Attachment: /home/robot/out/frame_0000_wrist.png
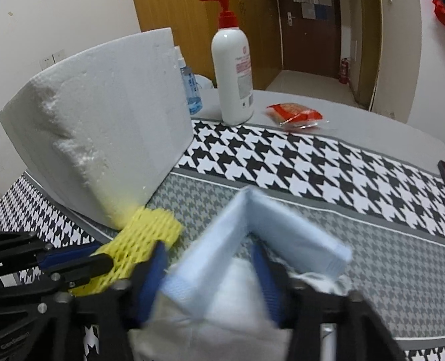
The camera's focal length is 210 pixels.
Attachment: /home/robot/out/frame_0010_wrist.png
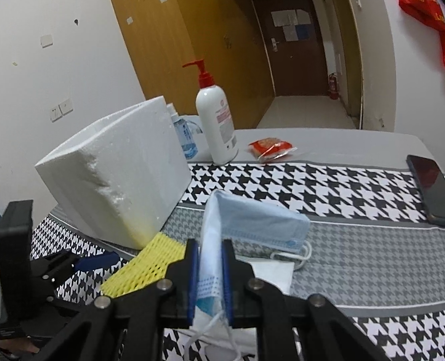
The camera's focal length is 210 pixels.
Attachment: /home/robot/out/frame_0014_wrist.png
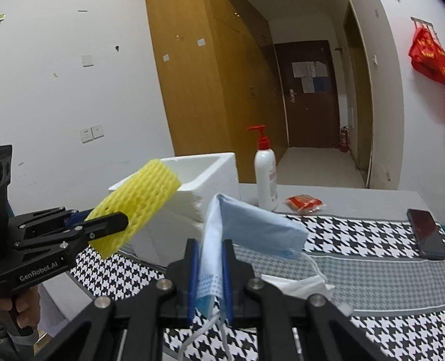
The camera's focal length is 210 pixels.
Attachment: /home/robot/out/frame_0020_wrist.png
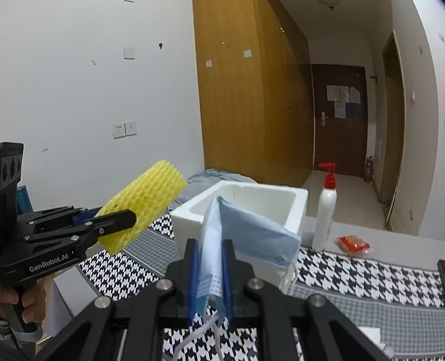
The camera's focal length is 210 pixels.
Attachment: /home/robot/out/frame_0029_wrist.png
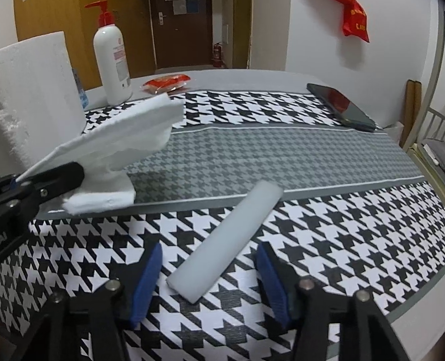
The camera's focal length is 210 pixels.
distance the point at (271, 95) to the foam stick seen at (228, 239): 28.2 centimetres
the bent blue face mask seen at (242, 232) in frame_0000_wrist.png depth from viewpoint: 14.6 centimetres
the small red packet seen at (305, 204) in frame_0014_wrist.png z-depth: 43.3 centimetres
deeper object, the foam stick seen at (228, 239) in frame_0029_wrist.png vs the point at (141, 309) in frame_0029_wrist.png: The foam stick seen at (228, 239) in frame_0029_wrist.png
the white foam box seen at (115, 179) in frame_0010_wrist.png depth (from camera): 20.3 centimetres
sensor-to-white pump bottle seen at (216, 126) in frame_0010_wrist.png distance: 34.6 centimetres
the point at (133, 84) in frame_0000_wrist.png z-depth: 15.2 centimetres
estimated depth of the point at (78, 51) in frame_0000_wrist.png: 82.2 centimetres
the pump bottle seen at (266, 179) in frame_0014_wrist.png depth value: 43.4 centimetres
